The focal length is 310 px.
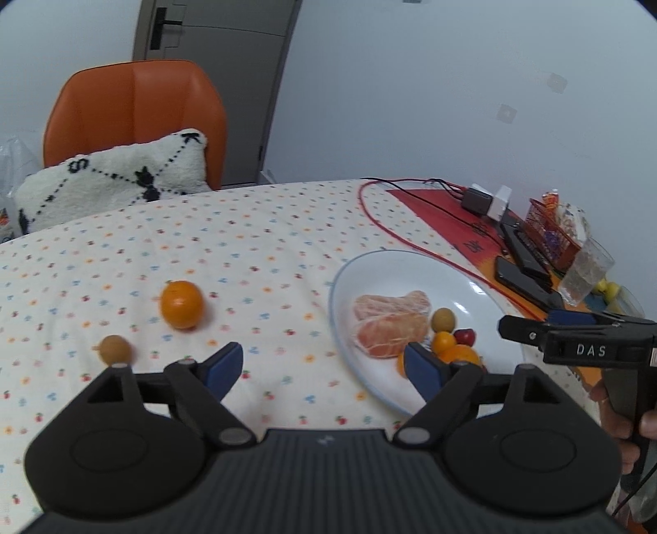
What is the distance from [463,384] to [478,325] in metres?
0.261

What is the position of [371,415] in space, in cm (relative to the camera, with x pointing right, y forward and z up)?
(3.7, 22.0, -11.1)

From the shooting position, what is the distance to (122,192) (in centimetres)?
53.6

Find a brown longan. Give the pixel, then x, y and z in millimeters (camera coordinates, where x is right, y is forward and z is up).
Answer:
(116,350), at (-153, 181, -56)

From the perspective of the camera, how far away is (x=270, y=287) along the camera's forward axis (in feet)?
0.976

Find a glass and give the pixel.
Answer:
[585,271]

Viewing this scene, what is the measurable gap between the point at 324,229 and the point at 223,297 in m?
0.179

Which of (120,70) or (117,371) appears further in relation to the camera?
(120,70)

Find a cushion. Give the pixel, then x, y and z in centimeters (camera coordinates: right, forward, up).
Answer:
(111,180), at (-45.2, 50.7, 19.7)

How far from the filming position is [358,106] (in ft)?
3.853

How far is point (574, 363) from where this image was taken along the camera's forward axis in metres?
0.136

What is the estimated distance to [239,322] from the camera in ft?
0.842

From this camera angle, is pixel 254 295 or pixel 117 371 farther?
pixel 254 295

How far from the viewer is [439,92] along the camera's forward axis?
865mm

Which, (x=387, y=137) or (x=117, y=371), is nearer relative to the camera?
(x=117, y=371)

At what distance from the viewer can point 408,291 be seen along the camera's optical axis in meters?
0.327

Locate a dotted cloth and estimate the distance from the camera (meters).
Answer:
[246,230], 0.358 meters

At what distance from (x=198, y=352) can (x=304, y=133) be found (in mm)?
1531

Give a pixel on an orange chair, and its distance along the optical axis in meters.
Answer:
[135, 111], 0.581 meters

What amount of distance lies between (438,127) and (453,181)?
7.86 inches

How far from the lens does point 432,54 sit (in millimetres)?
827

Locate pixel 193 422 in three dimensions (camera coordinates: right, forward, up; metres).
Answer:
(-0.033, 0.064, -0.037)
